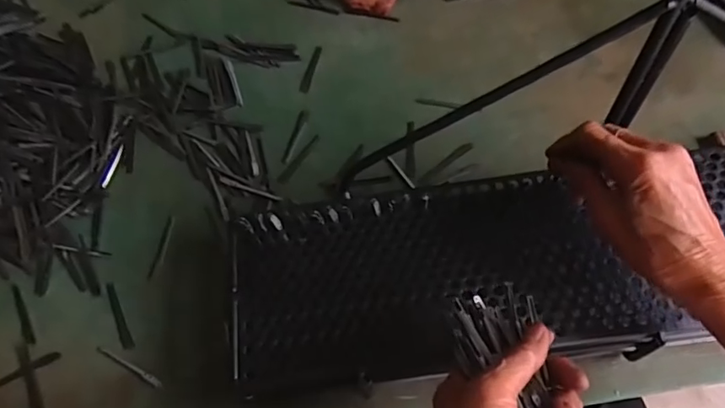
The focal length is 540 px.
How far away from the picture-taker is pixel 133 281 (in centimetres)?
49.1

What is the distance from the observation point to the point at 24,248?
0.50 metres

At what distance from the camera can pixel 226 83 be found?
59.2 centimetres

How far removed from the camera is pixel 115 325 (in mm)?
472

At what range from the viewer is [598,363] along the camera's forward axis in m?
0.44

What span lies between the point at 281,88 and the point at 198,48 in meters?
0.12

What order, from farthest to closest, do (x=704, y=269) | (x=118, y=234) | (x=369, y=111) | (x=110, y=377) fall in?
(x=369, y=111) > (x=118, y=234) > (x=110, y=377) > (x=704, y=269)

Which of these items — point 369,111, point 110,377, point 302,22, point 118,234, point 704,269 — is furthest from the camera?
point 302,22

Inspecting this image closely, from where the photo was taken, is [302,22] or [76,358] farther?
[302,22]

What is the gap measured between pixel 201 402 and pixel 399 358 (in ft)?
0.57

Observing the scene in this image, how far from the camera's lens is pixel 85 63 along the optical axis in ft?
2.00

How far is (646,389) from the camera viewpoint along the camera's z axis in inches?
16.83

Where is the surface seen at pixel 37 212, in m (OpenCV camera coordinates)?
(-0.310, 0.008, 0.513)

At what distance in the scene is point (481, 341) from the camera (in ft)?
1.09

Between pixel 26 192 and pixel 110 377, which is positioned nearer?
pixel 110 377

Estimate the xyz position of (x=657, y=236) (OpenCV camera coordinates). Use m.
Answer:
(0.182, 0.020, 0.332)

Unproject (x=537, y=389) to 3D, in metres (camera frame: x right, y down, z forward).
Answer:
(0.105, 0.111, 0.323)

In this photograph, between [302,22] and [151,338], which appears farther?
[302,22]

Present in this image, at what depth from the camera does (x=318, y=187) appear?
530 millimetres

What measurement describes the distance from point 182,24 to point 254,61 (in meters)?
0.11

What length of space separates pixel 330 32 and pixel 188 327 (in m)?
0.36

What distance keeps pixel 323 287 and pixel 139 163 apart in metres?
0.23

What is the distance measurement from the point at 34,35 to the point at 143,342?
1.331 ft
